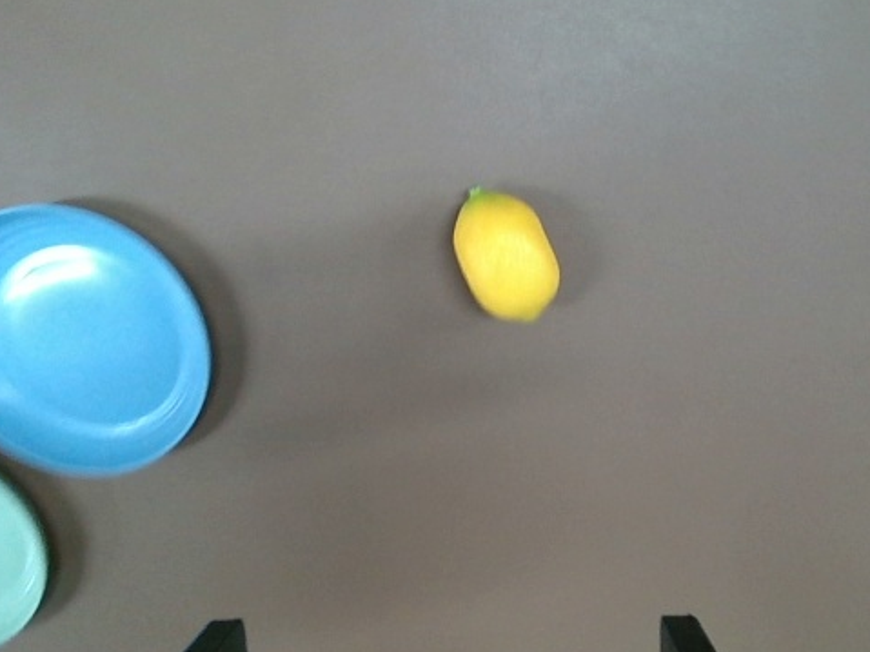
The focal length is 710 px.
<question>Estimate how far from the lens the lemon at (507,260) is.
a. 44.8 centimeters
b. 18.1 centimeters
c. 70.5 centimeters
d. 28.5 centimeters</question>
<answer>a</answer>
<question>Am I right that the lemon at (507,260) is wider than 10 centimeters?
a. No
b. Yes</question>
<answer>a</answer>
